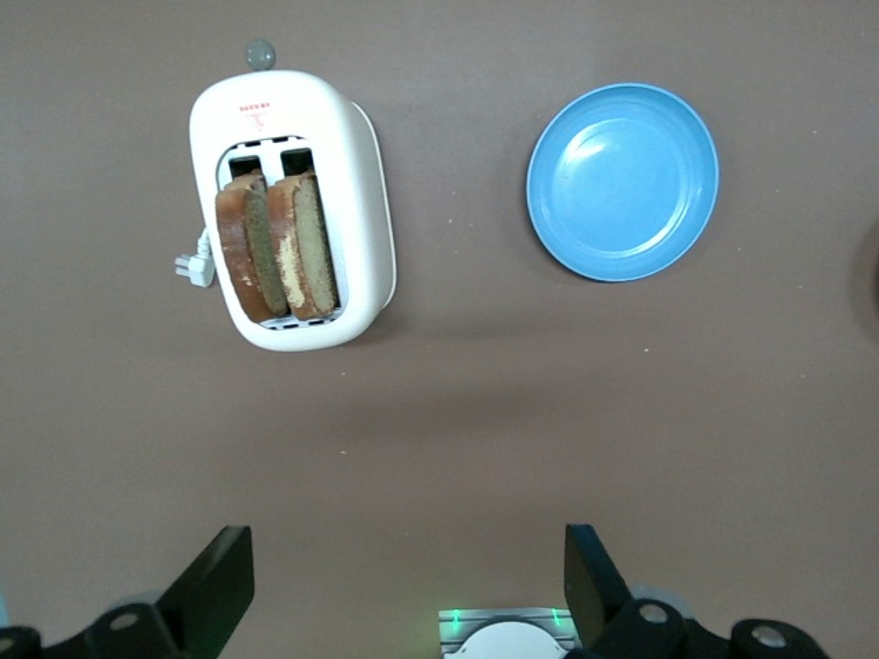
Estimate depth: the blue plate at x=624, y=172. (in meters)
0.558 meters
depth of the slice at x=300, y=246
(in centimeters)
36.5 centimeters
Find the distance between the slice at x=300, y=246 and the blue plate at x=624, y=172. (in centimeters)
36.4 centimeters
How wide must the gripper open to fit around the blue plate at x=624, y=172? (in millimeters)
197 millimeters
